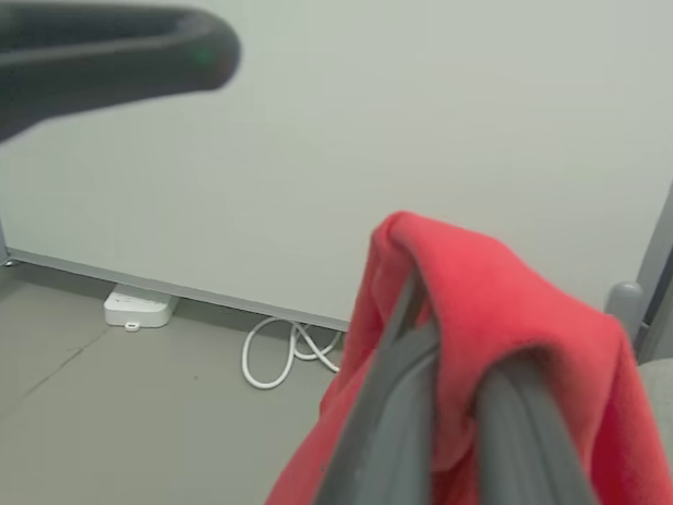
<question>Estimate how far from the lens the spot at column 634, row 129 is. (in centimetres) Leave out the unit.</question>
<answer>54.9</answer>
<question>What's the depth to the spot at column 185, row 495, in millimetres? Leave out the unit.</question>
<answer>676</answer>
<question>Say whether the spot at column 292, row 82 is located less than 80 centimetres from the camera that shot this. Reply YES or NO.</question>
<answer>YES</answer>
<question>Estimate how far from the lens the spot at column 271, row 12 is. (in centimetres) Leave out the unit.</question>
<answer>63.3</answer>
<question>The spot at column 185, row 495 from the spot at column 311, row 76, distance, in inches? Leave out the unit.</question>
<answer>20.2</answer>
